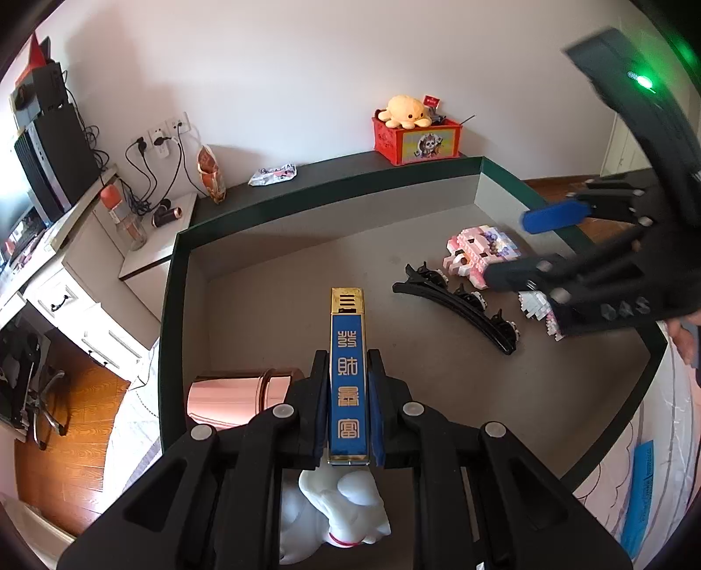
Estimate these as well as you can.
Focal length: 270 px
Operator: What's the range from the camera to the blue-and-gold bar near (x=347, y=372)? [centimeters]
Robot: about 10.0 centimeters
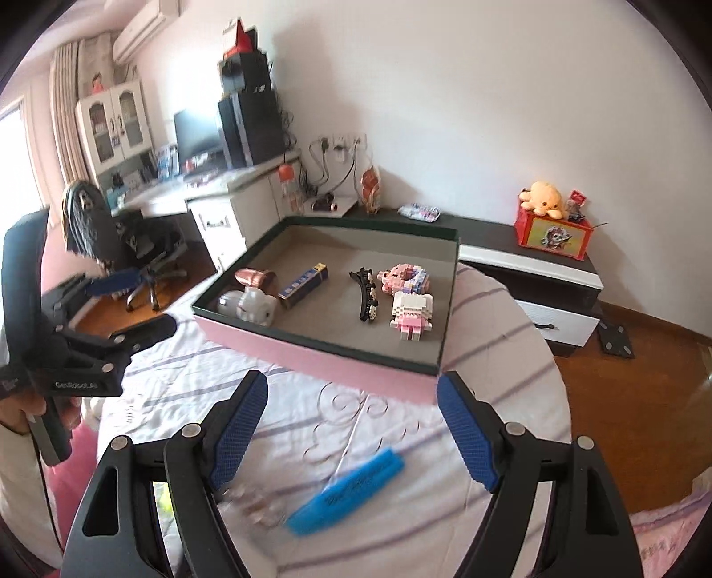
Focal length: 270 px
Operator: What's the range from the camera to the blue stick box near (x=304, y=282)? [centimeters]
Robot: about 35.0 centimeters
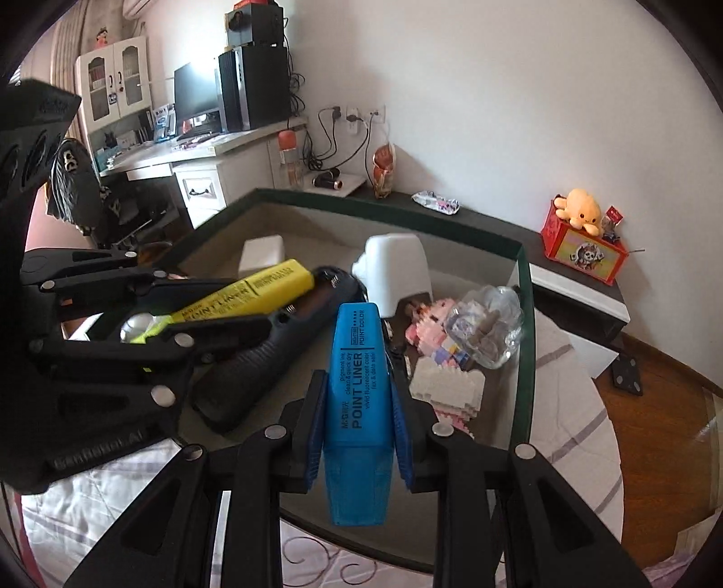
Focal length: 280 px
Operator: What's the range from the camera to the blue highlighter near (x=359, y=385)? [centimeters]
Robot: about 10.8 centimeters
